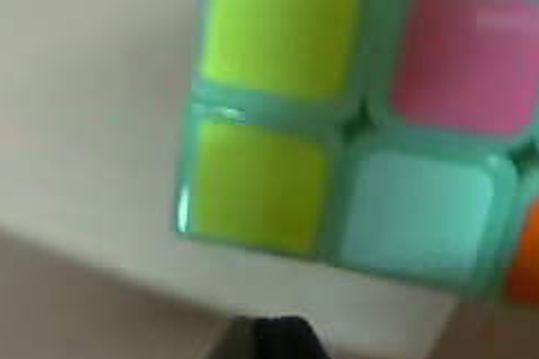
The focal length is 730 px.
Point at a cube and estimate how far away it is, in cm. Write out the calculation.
Location: (428, 197)
Opposite edges: (344, 198), (501, 228)
Apparent span = sqrt((501 - 344)^2 + (228 - 198)^2) = 160 px
Real span: about 1.8 cm
Distance = focal length * real span / apparent span = 730 * 1.8 / 160 = 8.2 cm
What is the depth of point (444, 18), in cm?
7.4
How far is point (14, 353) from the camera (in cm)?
17.0
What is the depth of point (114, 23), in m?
0.139
